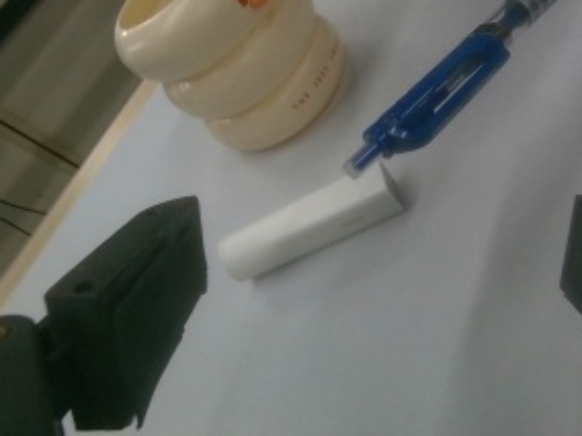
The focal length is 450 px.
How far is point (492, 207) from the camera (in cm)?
17.8
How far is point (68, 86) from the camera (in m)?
1.361
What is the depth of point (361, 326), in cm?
18.1
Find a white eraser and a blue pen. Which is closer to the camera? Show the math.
White eraser: at (351, 205), depth: about 19.3 cm
Blue pen: at (423, 111), depth: about 12.8 cm
Compare the depths: 12.8 < 19.3
Closer: blue pen
